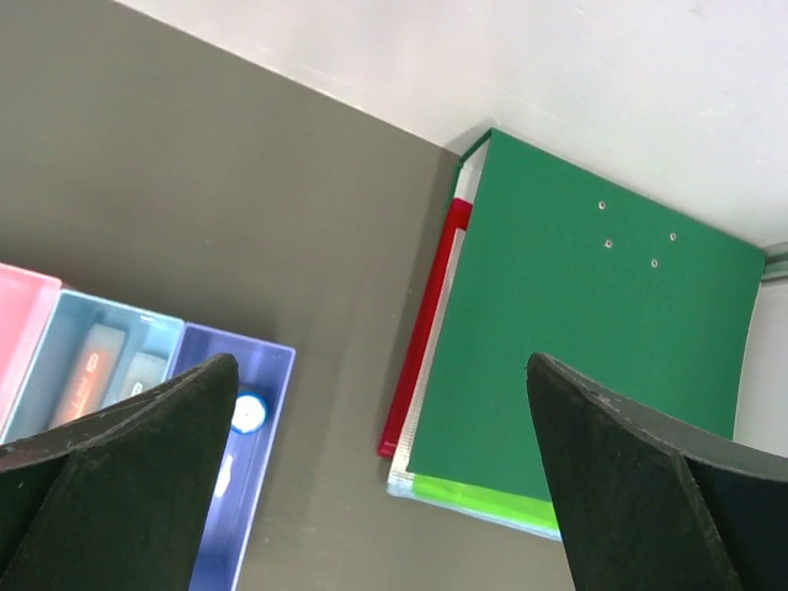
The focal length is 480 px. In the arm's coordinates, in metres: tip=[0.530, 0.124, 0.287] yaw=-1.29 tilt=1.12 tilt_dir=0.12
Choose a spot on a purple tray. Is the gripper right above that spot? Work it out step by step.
Purple tray: at (264, 362)
Spot straight below the gripper: (284, 391)
Gap right in the picture ≈ -0.017 m
Gap up in the picture ≈ 0.023 m
Picture right, in the arm's axes = (cos(yaw), sin(yaw)) = (cos(-1.29), sin(-1.29)) = (0.277, -0.961)
Picture up, in the arm's axes = (-sin(yaw), cos(yaw)) = (0.961, 0.277)
Move = gap right * picture right + gap up * picture up = -0.017 * (0.277, -0.961) + 0.023 * (0.961, 0.277) = (0.017, 0.023) m
New position = tip + move = (0.530, 0.124) + (0.017, 0.023) = (0.547, 0.147) m
Length of the move = sqrt(0.017^2 + 0.023^2) = 0.029 m
Lined up (within 0.02 m)? 0.029 >= 0.02, so no
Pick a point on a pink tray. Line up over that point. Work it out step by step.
Pink tray: at (28, 294)
Spot straight below the gripper: (284, 391)
Gap right in the picture ≈ -0.184 m
Gap up in the picture ≈ 0.066 m
Picture right, in the arm's axes = (cos(yaw), sin(yaw)) = (cos(-1.29), sin(-1.29)) = (0.277, -0.961)
Picture up, in the arm's axes = (-sin(yaw), cos(yaw)) = (0.961, 0.277)
Move = gap right * picture right + gap up * picture up = -0.184 * (0.277, -0.961) + 0.066 * (0.961, 0.277) = (0.012, 0.195) m
New position = tip + move = (0.530, 0.124) + (0.012, 0.195) = (0.542, 0.319) m
Length of the move = sqrt(0.012^2 + 0.195^2) = 0.195 m
Lined up to begin with (within 0.02 m)? 0.195 >= 0.02, so no
